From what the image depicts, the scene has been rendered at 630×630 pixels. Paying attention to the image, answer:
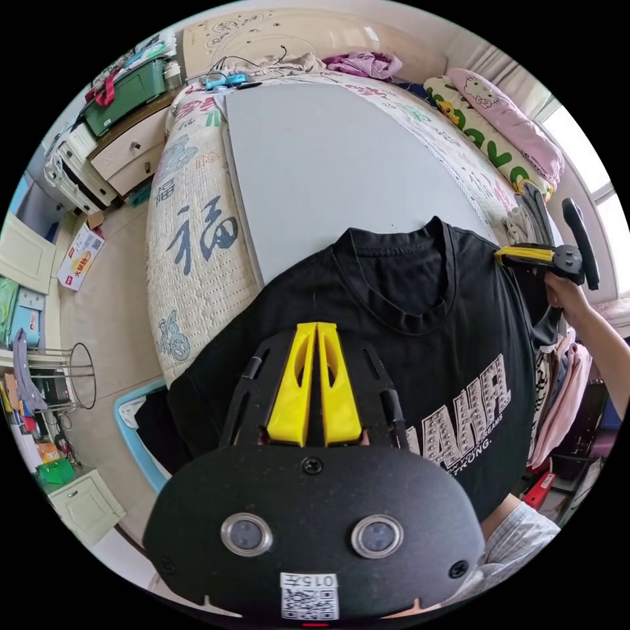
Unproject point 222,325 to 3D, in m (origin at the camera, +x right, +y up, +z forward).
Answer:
(-0.117, -0.005, 0.208)

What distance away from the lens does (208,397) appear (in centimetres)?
18.5

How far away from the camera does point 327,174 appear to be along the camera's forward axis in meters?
0.24

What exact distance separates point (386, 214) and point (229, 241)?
0.23 m

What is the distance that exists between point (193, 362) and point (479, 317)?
1.376 ft

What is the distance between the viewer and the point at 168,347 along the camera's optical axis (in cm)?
20.5

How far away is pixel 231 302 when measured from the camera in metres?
0.21

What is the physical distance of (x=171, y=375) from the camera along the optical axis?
0.665ft

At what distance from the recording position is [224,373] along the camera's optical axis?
0.623 ft

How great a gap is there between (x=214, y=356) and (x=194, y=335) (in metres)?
0.05

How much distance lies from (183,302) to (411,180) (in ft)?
1.44

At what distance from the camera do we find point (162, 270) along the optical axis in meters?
0.21

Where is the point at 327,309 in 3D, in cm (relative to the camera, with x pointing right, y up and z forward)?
(1.1, 1.3, 19.8)

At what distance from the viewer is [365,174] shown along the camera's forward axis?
24.6 centimetres

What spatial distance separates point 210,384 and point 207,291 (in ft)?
0.39

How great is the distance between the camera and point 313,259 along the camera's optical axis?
19.9 centimetres

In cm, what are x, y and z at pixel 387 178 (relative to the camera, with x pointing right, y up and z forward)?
(12.5, 25.3, 25.2)

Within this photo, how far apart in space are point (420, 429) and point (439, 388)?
0.06m
